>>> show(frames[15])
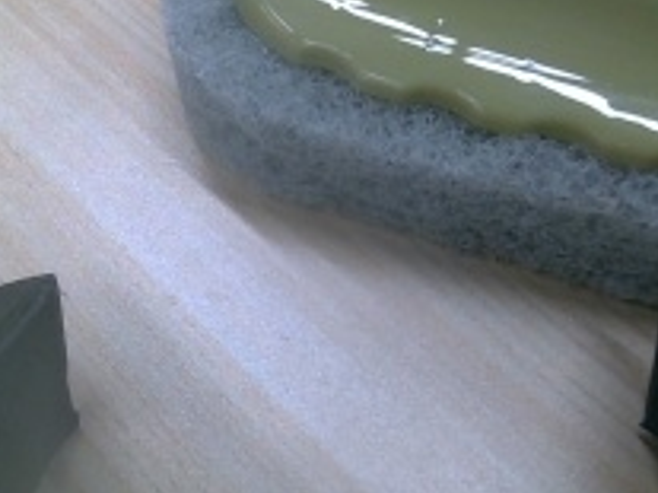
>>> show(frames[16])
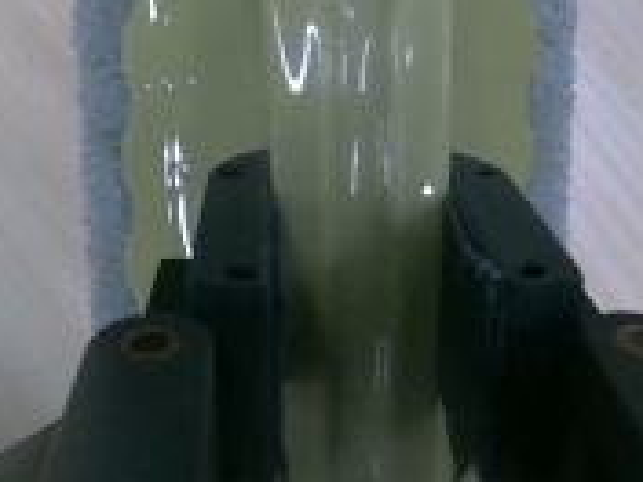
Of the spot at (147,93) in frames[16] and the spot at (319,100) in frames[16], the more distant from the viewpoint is the spot at (147,93) in frames[16].
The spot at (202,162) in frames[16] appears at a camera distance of five inches.
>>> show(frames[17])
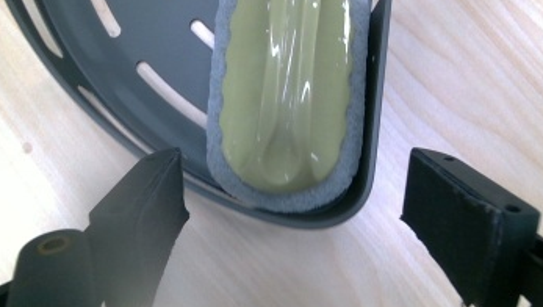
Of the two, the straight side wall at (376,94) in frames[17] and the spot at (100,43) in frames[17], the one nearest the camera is the straight side wall at (376,94) in frames[17].
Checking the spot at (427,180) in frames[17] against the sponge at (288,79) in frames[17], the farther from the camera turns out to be the sponge at (288,79) in frames[17].
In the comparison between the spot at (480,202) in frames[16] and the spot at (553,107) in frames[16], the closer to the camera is the spot at (480,202) in frames[16].
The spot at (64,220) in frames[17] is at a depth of eight inches.
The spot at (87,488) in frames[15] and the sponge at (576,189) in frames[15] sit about three inches from each other.
